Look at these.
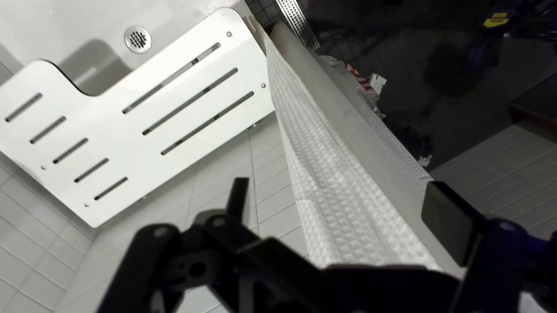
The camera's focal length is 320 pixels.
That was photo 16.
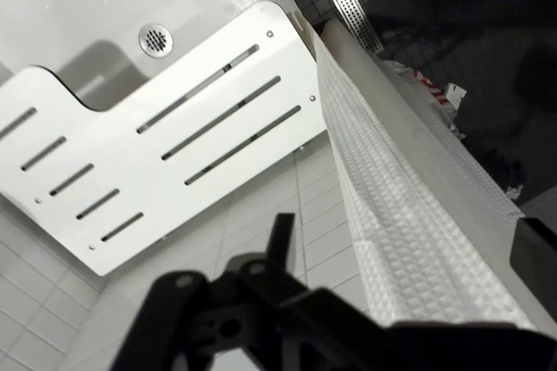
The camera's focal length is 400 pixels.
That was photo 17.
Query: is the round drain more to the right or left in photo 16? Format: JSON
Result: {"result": "left"}
